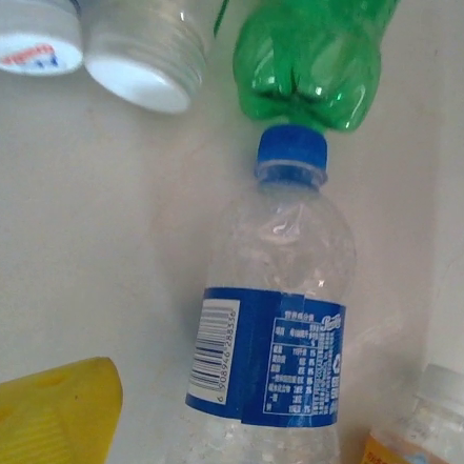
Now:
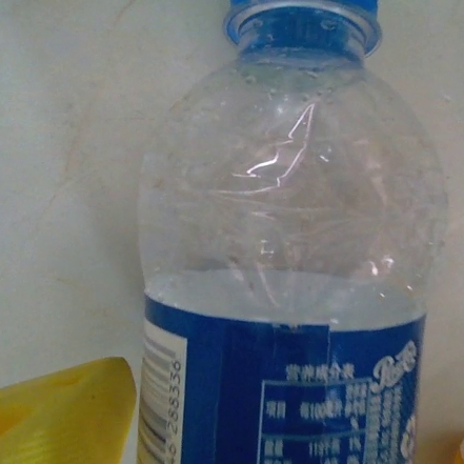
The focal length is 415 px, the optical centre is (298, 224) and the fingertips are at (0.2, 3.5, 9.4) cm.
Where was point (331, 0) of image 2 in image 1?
[306, 163]
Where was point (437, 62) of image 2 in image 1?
[356, 195]
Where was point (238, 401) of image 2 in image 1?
[264, 325]
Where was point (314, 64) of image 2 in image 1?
[298, 188]
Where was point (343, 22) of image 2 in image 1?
[311, 172]
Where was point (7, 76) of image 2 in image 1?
[129, 176]
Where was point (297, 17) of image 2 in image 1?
[290, 168]
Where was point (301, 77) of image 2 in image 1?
[292, 193]
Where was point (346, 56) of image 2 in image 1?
[312, 186]
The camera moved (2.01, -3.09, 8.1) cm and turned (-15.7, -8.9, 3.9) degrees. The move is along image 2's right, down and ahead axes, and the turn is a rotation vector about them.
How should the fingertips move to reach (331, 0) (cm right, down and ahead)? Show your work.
Match in image 1: (306, 163)
Lens distortion: small
Corrected for the turn = (306, 163) rotated by (15.7, 8.9, -3.9) degrees = (366, 34)
Disparity in x = 366 - 331 = 35 px
Pixels from centre = 366 - 298 = 68 px
Depth = (focal length * move right - pixels from centre * move ahead) / disparity = (415 * 2.01 - 68 * 8.1) / 35 = (834.15 - 550.8) / 35 = 283.35 / 35 = 8.1 cm
Right of the camera = (x - centre x) * depth / focal length = (331 - 298) * 8.1 / 415 = 0.6 cm
Down from the camera = (y - centre y) * depth / focal length = (0 - 224) * 8.1 / 415 = -4.4 cm
Offset = (right, down, depth) - fingertips = (0.6, -4.4, 8.1) - (0.2, 3.5, 9.4) = (0.4, -7.9, -1.3) cm
Between the fingers? no
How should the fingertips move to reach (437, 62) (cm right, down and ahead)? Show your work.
Match in image 1: (356, 195)
Lens distortion: small
Corrected for the turn = (356, 195) rotated by (15.7, 8.9, -3.9) degrees = (423, 65)
Disparity in x = 423 - 437 = -14 px
Pixels from centre = 423 - 298 = 125 px
Depth = (focal length * move right - pixels from centre * move ahead) / disparity = (415 * 2.01 - 125 * 8.1) / (-14) = (834.15 - 1012.5) / (-14) = -178.35 / (-14) = 12.7 cm
Right of the camera = (x - centre x) * depth / focal length = (437 - 298) * 12.7 / 415 = 4.3 cm
Down from the camera = (y - centre y) * depth / focal length = (62 - 224) * 12.7 / 415 = -5.0 cm
Offset = (right, down, depth) - fingertips = (4.3, -5.0, 12.7) - (0.2, 3.5, 9.4) = (4.1, -8.5, 3.3) cm
Between the fingers? no
